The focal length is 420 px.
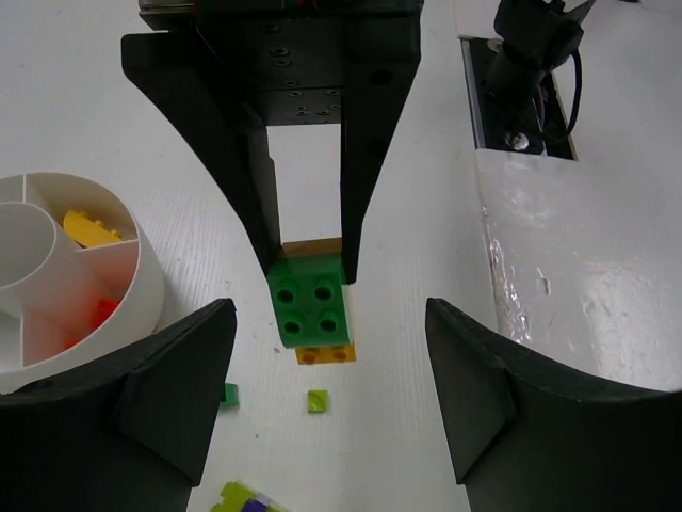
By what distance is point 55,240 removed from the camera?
257mm

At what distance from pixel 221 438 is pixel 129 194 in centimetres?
25.1

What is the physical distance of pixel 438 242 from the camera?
0.432m

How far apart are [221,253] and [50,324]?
0.149 m

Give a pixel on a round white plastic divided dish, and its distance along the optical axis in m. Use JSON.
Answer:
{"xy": [149, 290], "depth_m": 0.304}

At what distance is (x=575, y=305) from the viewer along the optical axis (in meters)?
0.416

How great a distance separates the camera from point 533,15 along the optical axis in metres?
0.413

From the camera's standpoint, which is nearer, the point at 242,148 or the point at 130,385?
the point at 130,385

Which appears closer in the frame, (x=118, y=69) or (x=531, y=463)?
(x=531, y=463)

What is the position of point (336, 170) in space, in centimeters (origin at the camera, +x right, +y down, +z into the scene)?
(-0.9, -10.0, 45.6)

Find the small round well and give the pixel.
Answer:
(50,243)

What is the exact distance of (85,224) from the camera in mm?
326

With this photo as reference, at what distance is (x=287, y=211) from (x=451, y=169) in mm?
196

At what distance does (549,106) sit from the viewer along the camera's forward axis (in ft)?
1.780

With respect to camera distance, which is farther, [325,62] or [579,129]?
[579,129]

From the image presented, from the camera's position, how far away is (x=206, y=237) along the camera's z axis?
40.1cm

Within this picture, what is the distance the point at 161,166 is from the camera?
1.412ft

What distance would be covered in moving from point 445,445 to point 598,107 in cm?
48.7

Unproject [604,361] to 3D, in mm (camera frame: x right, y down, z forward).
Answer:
(249, 95, 394)
